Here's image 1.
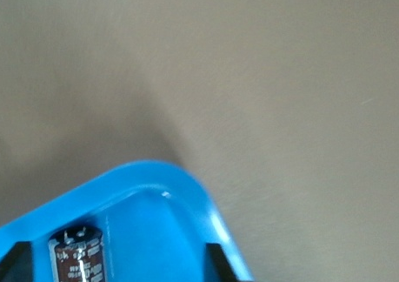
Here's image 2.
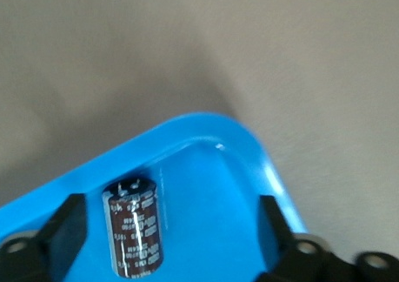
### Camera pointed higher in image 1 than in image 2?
yes

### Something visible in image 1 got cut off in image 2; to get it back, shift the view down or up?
up

